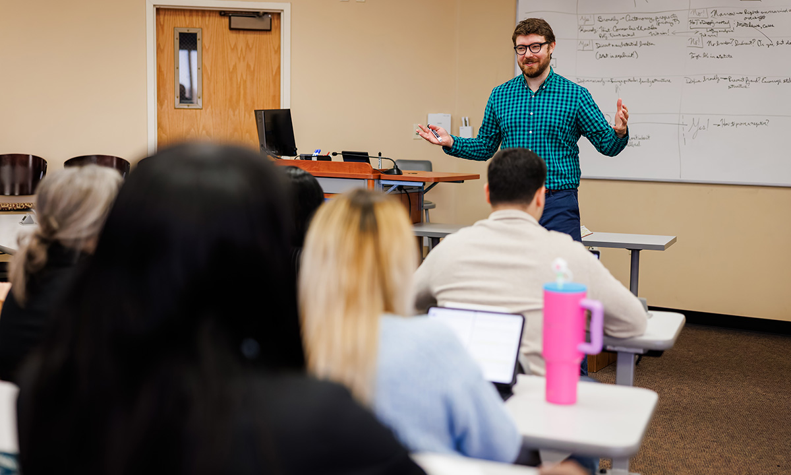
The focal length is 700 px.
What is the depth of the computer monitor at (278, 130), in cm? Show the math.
Edge pixels: (275, 109), (275, 157)
True size ≈ 32.3 cm
Apparent size = 157 - 109 = 48 px
Depth = focal length · true size / apparent size = 700 · 32.3 / 48 = 471.0 cm
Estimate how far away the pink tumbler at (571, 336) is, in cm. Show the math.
Edge pixels: (574, 283), (571, 404)
True size ≈ 24.6 cm
Apparent size = √((574 - 571)² + (404 - 283)²) = 121 px
Depth = focal length · true size / apparent size = 700 · 24.6 / 121 = 142.3 cm
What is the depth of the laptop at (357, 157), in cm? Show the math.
Edge pixels: (342, 155), (369, 157)
True size ≈ 17.3 cm
Apparent size = √((369 - 342)² + (157 - 155)²) = 27 px
Depth = focal length · true size / apparent size = 700 · 17.3 / 27 = 448.5 cm
